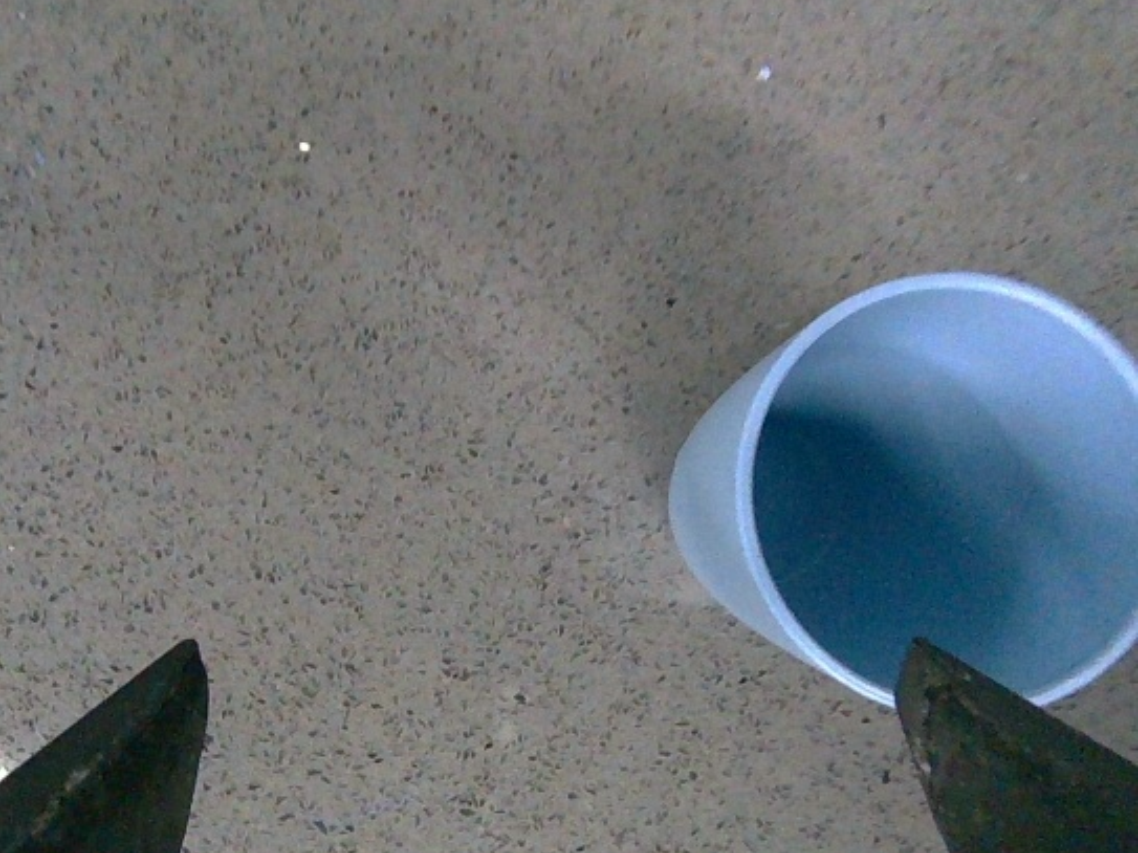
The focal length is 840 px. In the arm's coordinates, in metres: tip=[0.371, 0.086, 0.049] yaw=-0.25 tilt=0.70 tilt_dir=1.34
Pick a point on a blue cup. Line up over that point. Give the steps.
Blue cup: at (931, 493)
Spot straight below the gripper: (497, 656)
Gap right in the picture ≈ 0.105 m
Gap up in the picture ≈ 0.041 m
Picture right, in the arm's axes = (cos(yaw), sin(yaw)) = (cos(-0.25), sin(-0.25)) = (0.969, -0.247)
Picture up, in the arm's axes = (-sin(yaw), cos(yaw)) = (0.247, 0.969)
Move = gap right × picture right + gap up × picture up = 0.105 × (0.969, -0.247) + 0.041 × (0.247, 0.969) = (0.112, 0.014) m
Target = tip + move = (0.371, 0.086) + (0.112, 0.014) = (0.483, 0.100) m
Distance to move = √(0.112² + 0.014²) = 0.113 m
Already lined up (within 0.02 m)? 0.113 ≥ 0.02, so no
